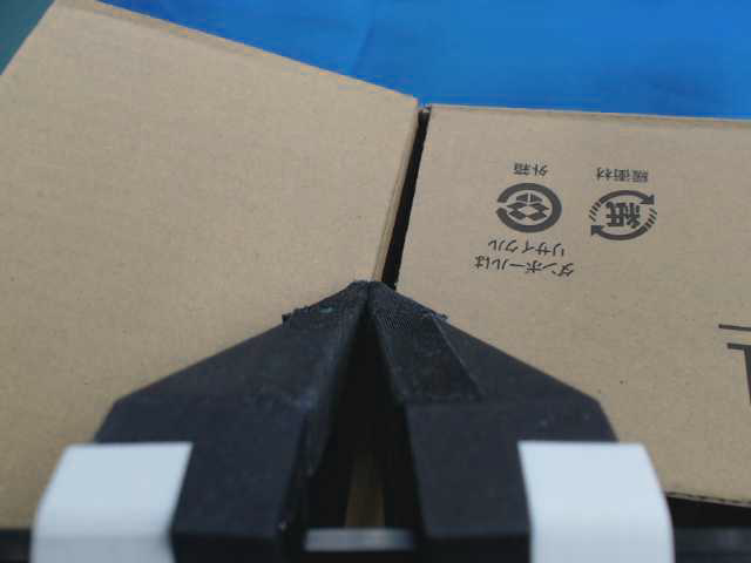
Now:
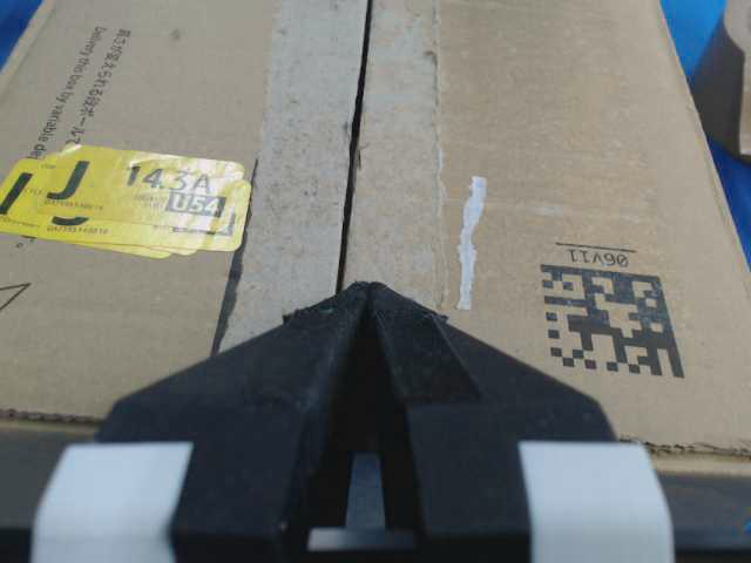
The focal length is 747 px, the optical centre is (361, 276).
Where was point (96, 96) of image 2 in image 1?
out of view
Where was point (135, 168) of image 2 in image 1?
out of view
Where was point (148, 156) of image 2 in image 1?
out of view
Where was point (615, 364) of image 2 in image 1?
out of view
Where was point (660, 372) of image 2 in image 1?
out of view
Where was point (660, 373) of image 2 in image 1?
out of view
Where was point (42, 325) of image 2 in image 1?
out of view
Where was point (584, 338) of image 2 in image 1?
out of view
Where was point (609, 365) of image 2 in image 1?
out of view
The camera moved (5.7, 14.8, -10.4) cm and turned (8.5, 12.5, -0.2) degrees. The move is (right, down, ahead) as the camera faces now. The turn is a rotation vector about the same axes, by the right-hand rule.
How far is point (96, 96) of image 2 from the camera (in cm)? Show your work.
Match in image 1: out of view, so can't triangulate
Depth ≈ 20.9 cm
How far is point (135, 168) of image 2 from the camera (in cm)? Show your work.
Match in image 1: out of view, so can't triangulate
Depth ≈ 19.6 cm
